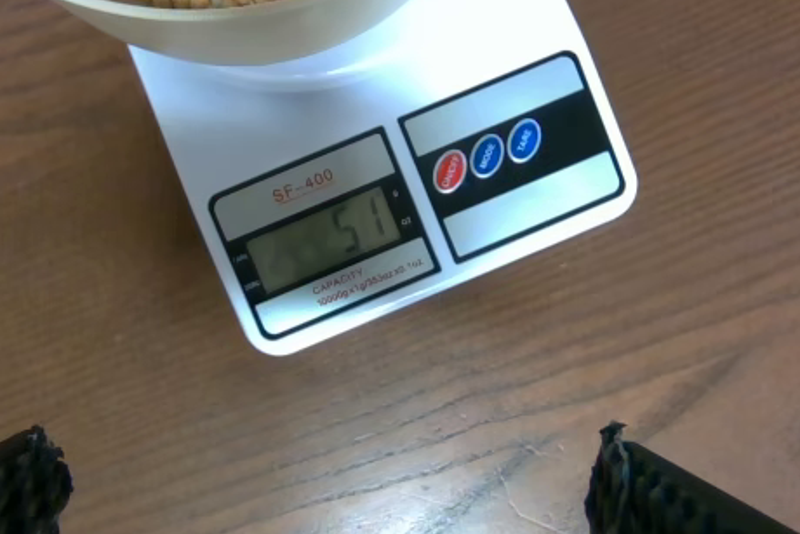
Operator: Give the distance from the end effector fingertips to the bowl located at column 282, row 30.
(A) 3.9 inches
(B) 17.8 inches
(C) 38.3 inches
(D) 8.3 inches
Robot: (A)
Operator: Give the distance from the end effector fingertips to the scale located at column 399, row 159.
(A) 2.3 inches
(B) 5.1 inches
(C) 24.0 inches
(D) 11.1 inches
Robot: (B)
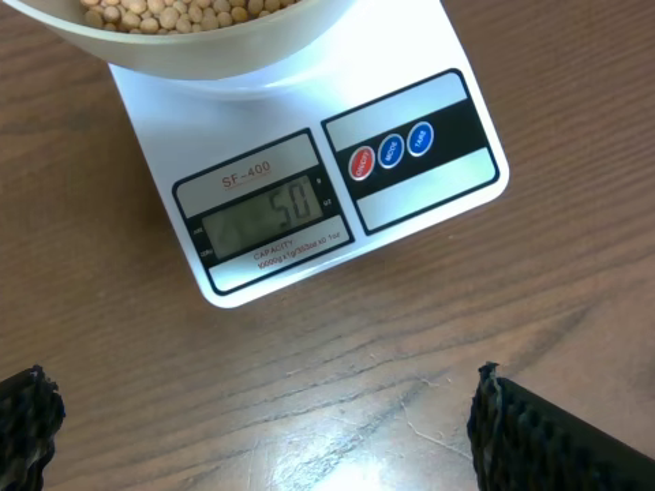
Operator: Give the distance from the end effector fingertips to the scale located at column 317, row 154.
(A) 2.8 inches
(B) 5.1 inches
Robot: (B)
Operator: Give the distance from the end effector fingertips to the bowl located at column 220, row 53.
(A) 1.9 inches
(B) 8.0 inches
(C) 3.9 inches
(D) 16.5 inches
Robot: (C)
